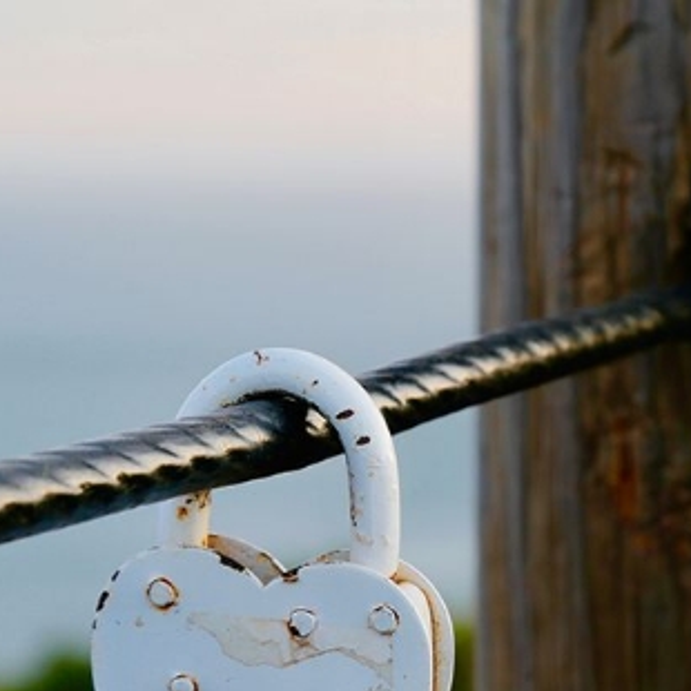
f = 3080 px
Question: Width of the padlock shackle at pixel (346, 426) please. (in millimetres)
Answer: 35mm

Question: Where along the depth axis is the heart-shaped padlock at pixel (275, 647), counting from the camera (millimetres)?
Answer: 465mm

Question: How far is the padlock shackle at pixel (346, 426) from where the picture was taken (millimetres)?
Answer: 466mm

